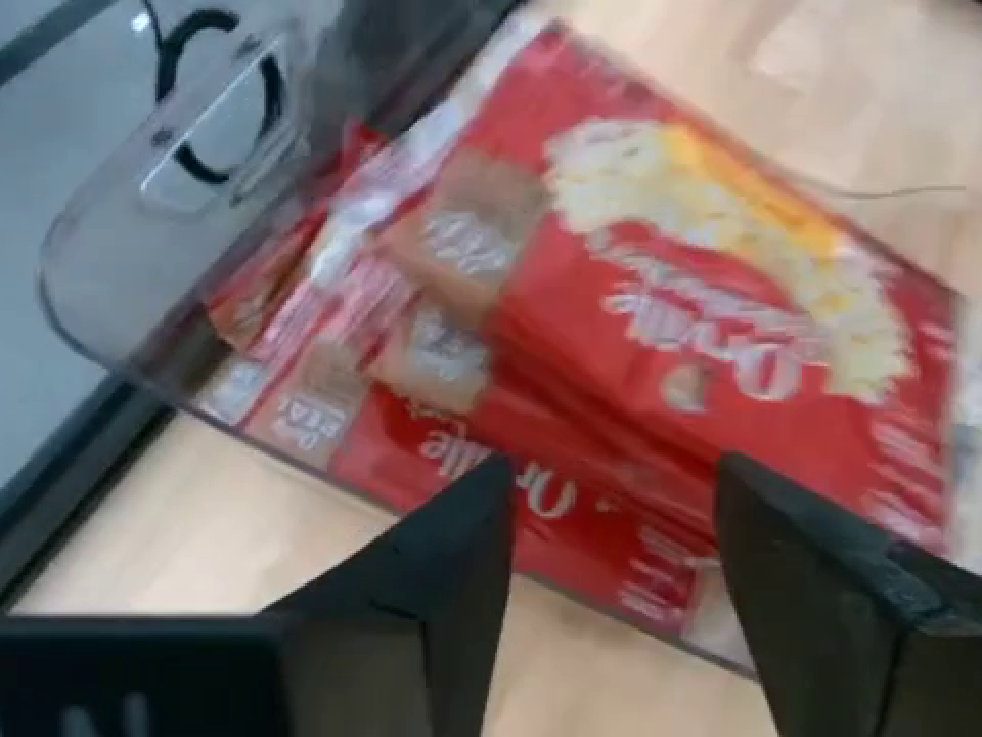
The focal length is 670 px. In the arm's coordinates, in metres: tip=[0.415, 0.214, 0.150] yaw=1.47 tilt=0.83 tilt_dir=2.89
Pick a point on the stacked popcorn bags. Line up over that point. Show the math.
Stacked popcorn bags: at (680, 389)
Spot straight below the gripper: (528, 610)
Gap right in the image ~ 0.024 m
Gap up in the image ~ 0.036 m
Image right, in the arm's axes = (cos(yaw), sin(yaw)) = (cos(1.47), sin(1.47)) = (0.101, 0.995)
Image up, in the arm's axes = (-sin(yaw), cos(yaw)) = (-0.995, 0.101)
Move = gap right * image right + gap up * image up = 0.024 * (0.101, 0.995) + 0.036 * (-0.995, 0.101) = (-0.033, 0.028) m
New position = tip + move = (0.415, 0.214) + (-0.033, 0.028) = (0.382, 0.242) m
Length of the move = sqrt((-0.033)**2 + 0.028**2) = 0.043 m
Lined up before moving (within 0.02 m)? 0.043 >= 0.02, so no
